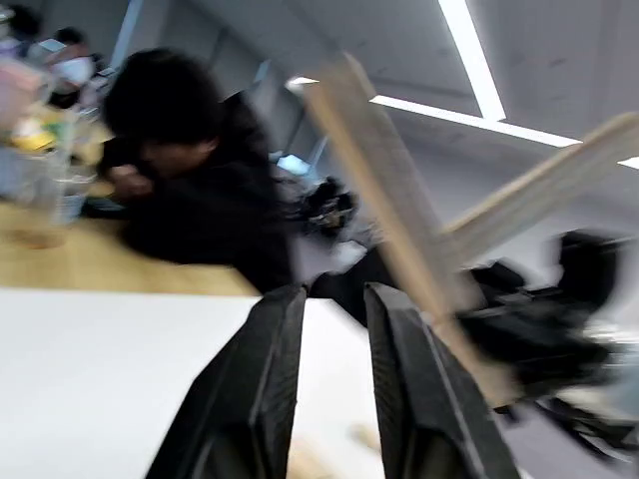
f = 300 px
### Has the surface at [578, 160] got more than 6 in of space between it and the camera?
Yes

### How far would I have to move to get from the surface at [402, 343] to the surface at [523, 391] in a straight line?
~18.8 cm

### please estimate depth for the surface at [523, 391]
~19.8 cm

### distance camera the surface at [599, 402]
~20.9 cm

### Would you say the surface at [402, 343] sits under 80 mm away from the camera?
Yes

